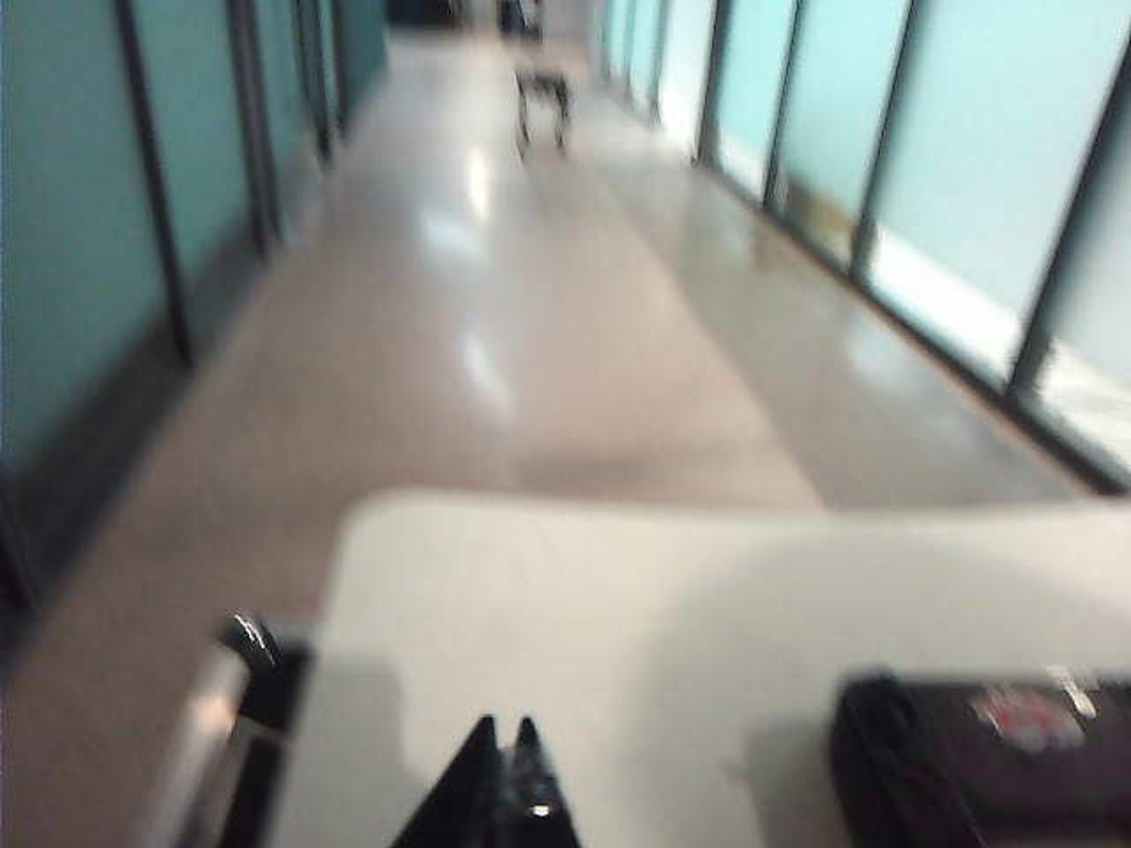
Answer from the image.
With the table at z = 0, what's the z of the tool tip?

26.3 cm

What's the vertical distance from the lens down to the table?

34.2 cm

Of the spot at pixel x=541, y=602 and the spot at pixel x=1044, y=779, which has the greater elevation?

the spot at pixel x=1044, y=779

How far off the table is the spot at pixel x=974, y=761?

3.3 cm

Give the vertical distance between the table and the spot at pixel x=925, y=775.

3.8 cm

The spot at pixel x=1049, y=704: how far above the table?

2.5 cm

